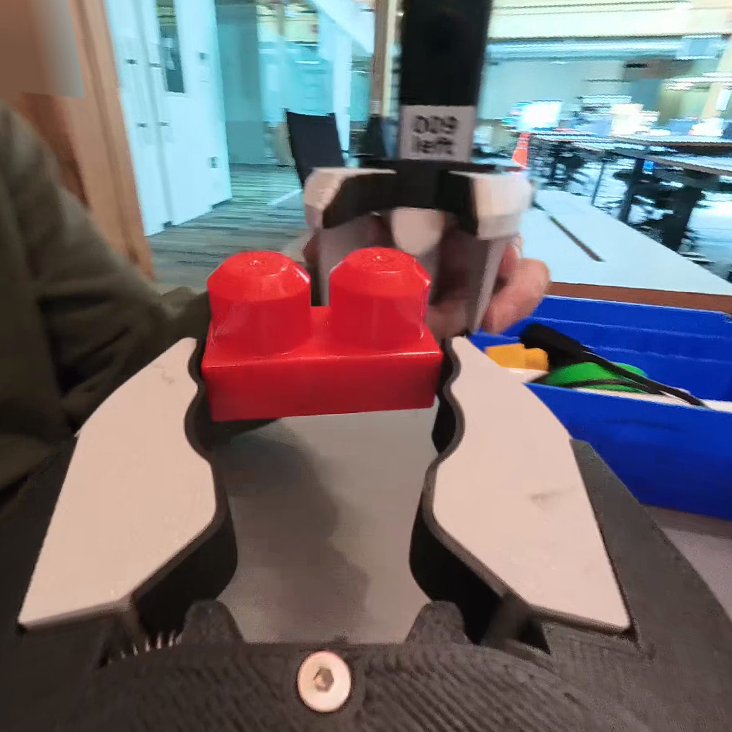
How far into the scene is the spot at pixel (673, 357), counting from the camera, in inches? 20.5 in
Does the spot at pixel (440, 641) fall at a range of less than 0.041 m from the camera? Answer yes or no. no
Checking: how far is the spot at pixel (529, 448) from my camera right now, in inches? 3.6 in
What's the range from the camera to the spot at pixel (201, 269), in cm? 321.0 cm
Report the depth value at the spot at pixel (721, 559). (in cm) 35.0 cm
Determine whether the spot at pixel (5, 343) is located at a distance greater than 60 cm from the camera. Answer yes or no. no
